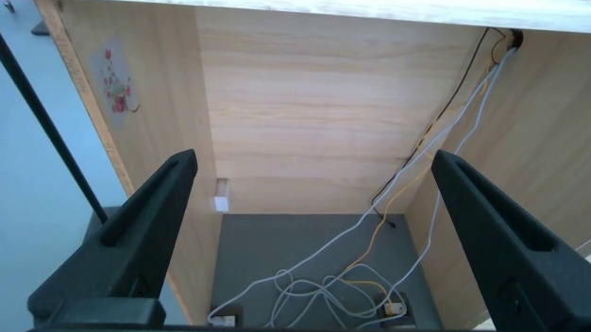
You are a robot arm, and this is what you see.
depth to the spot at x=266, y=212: 116.6cm
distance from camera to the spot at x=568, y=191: 62.3cm
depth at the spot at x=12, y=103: 144.9cm
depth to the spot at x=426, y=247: 107.8cm
